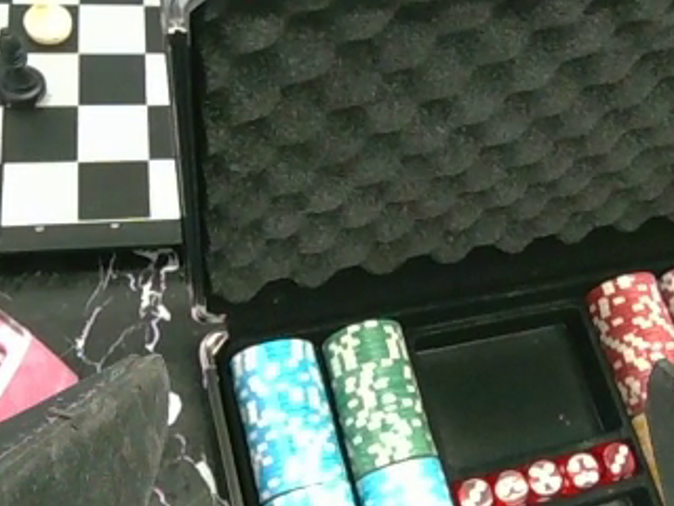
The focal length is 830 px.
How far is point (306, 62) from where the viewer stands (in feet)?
0.871

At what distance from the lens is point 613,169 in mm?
376

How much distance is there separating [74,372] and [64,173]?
0.336 ft

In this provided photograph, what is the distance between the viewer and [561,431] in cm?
41.5

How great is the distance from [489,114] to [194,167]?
4.44 inches

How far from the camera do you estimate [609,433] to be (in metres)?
0.402

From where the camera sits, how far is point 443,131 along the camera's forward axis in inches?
12.52

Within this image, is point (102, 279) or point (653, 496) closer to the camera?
point (653, 496)

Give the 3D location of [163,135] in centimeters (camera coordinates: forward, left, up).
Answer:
(45.8, 9.2, 6.3)

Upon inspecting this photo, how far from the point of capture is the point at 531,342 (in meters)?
0.437

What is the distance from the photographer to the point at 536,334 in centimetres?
43.9

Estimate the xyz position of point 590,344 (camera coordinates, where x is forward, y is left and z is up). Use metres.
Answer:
(0.424, -0.134, -0.048)

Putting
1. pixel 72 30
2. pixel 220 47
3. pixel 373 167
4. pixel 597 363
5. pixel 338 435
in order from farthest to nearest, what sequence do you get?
1. pixel 72 30
2. pixel 597 363
3. pixel 338 435
4. pixel 373 167
5. pixel 220 47

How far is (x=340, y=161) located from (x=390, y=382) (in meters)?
0.112

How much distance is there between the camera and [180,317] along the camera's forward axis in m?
0.429

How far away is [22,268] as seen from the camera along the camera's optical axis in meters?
0.431

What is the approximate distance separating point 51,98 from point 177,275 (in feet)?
0.386

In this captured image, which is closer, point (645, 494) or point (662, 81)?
point (662, 81)

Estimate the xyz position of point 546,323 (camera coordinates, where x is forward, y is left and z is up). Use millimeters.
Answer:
(439, -114, -38)

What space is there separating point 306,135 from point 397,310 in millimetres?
134

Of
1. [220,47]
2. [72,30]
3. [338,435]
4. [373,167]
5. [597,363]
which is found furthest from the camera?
[72,30]

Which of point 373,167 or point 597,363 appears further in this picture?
point 597,363

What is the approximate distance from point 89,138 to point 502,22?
10.05 inches
